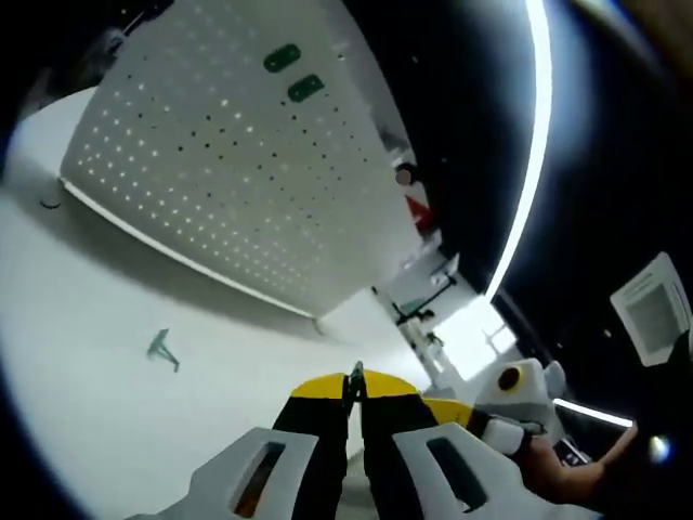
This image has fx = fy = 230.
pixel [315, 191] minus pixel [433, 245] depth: -193 inches
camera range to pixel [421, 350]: 131 inches
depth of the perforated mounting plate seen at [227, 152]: 9 inches
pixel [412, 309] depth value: 87 inches
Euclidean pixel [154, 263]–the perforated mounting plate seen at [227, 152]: 8 inches
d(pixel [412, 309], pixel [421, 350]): 59 inches
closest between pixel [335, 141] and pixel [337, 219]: pixel [335, 141]
